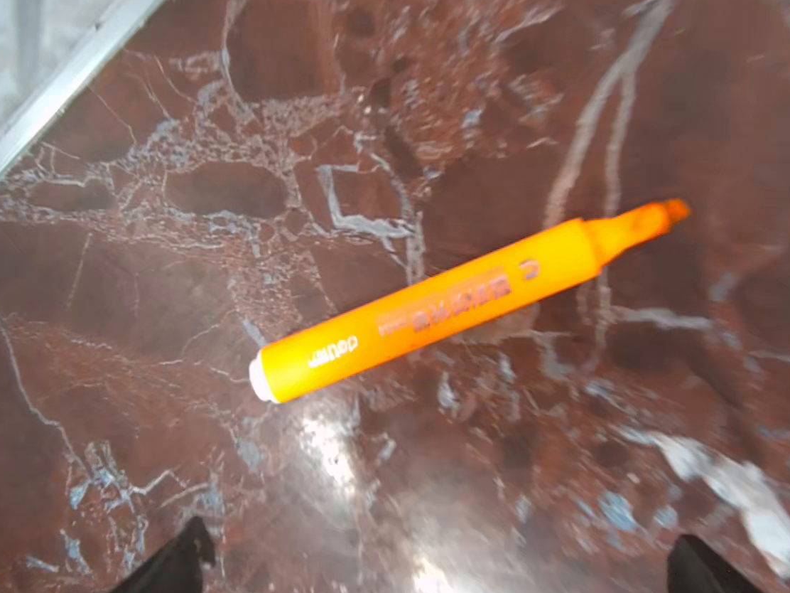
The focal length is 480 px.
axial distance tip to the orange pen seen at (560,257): 5.2 centimeters
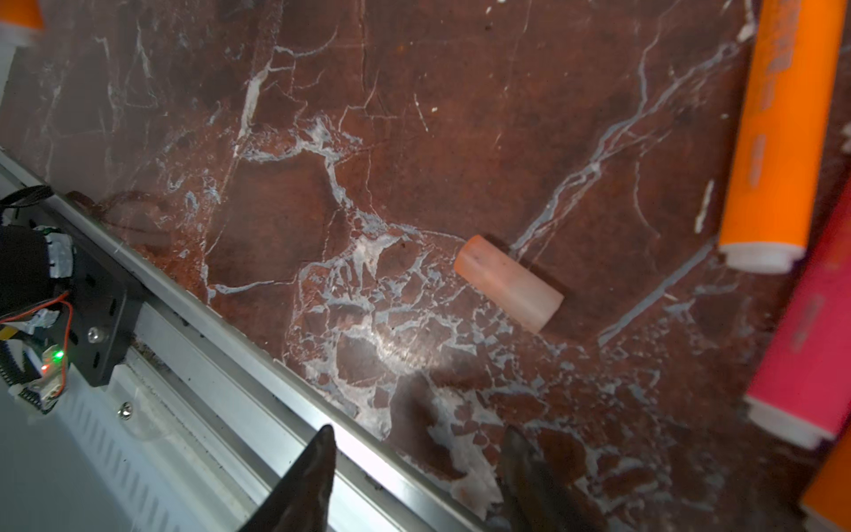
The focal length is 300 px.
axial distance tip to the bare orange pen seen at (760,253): 0.8 centimeters
